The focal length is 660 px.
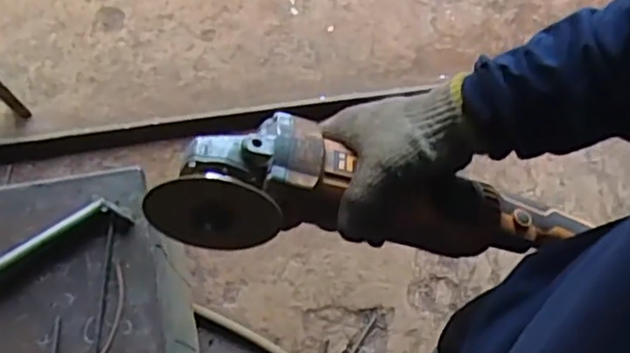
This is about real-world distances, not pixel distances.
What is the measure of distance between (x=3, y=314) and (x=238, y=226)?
0.399 m

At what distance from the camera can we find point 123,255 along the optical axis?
2.404ft

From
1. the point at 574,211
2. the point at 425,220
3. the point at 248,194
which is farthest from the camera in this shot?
the point at 574,211

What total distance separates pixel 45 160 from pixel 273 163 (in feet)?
3.293

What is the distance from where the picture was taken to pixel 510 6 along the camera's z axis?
4.955 feet

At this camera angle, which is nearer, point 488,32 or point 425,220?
point 425,220

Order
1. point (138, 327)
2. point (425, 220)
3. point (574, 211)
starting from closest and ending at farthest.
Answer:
point (425, 220) → point (138, 327) → point (574, 211)

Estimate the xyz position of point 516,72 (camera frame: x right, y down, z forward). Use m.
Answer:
(0.132, -0.068, 0.432)

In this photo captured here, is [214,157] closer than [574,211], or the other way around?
[214,157]

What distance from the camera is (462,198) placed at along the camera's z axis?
0.496 meters

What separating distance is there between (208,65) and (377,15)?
1.316 ft

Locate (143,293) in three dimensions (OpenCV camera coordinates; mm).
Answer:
(-188, 128, 724)

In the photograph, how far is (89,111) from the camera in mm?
1369

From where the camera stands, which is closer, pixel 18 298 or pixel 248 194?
pixel 248 194

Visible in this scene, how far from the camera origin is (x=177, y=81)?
1.404 m

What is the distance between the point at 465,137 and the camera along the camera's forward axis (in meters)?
0.463

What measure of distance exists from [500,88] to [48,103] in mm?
1158

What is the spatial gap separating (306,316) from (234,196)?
863mm

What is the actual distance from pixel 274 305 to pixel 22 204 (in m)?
0.603

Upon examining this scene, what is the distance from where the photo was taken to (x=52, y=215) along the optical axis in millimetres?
737

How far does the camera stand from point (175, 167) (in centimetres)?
132.7

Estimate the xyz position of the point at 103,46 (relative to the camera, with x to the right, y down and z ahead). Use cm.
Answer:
(-45.7, -28.1, 143.1)

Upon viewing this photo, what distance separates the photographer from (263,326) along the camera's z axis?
1.227 metres
